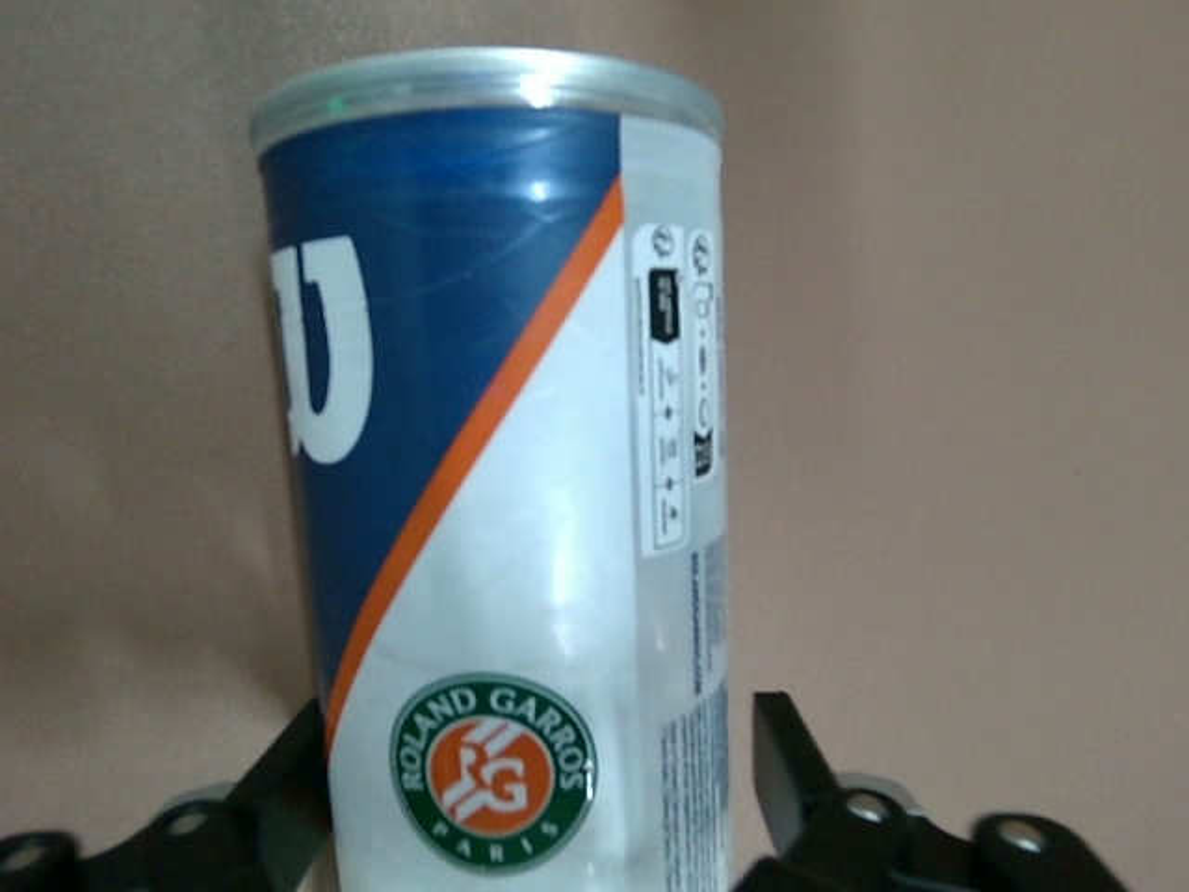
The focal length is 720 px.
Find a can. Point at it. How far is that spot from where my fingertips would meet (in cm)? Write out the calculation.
Where the fingertips would meet: pixel (551, 710), depth ≈ 16.4 cm
Can: pixel (496, 218), depth ≈ 9.7 cm
Ahead = object depth - fingertip depth = 9.7 - 16.4 = -6.7 cm
Right of the fingertips ≈ -0.3 cm
Down from the fingertips ≈ -9.1 cm
Distance = sqrt(ahead^2 + right^2 + down^2) = sqrt((-6.7)^2 + (-0.3)^2 + (-9.1)^2) = 11.3 cm
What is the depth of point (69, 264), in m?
0.134
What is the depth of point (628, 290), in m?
0.104
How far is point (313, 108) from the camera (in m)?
0.099
